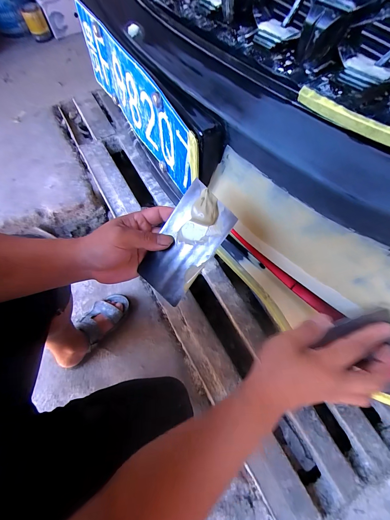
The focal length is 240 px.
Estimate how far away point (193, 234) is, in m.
0.276
